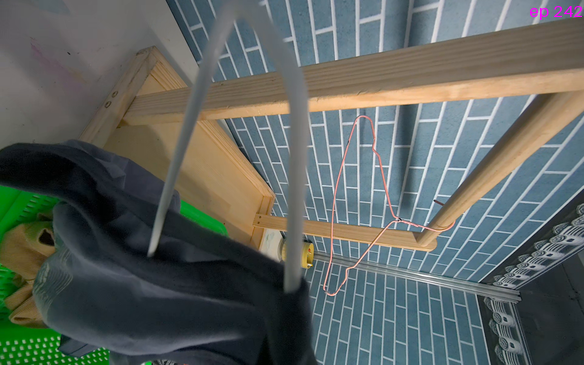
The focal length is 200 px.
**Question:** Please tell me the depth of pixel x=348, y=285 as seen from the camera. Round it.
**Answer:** 38 in

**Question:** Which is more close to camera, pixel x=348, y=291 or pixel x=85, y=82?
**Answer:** pixel x=85, y=82

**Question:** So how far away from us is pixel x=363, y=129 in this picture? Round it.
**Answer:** 20 in

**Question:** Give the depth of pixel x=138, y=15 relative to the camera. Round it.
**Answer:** 15 in

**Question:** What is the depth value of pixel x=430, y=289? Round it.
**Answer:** 34 in

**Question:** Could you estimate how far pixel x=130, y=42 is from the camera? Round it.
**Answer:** 15 in

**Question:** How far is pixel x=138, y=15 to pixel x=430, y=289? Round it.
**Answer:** 48 in

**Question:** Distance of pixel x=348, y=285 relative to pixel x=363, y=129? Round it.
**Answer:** 28 in

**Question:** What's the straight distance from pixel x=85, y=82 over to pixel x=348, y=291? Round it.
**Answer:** 41 in

